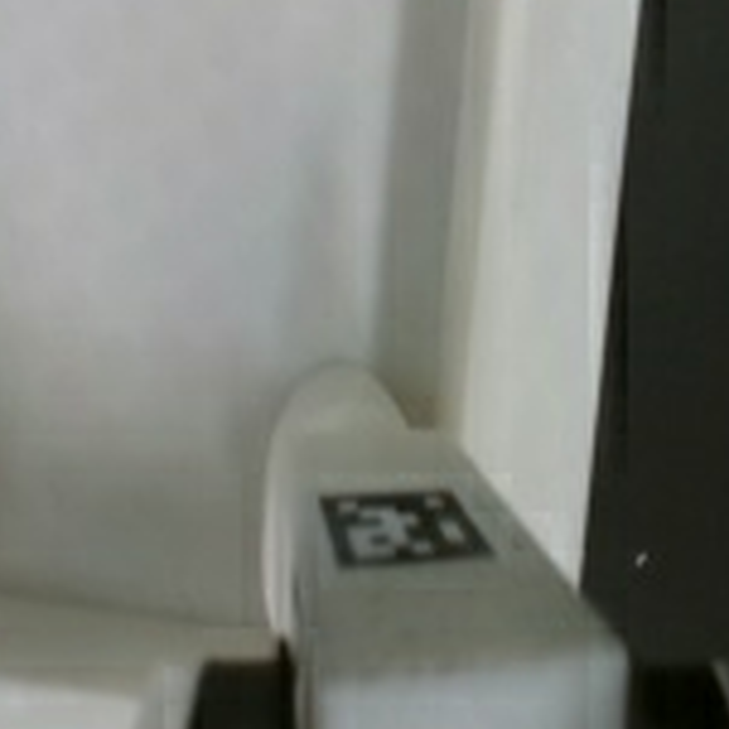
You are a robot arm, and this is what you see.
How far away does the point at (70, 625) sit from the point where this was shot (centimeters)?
15.4 cm
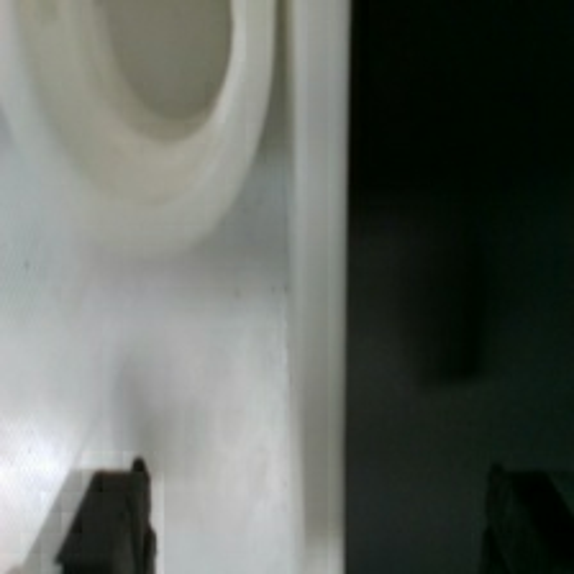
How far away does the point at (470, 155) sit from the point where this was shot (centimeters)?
8.7 cm
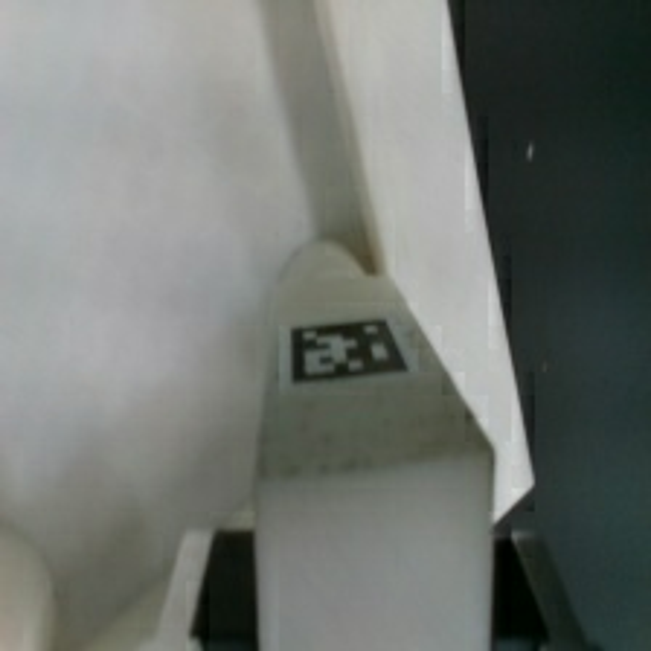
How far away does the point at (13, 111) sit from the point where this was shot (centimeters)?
12.5 cm
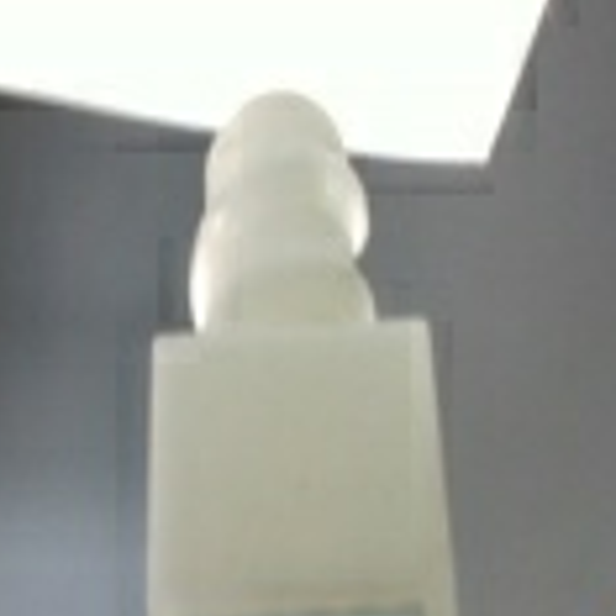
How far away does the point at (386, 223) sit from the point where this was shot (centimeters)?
22.5 cm
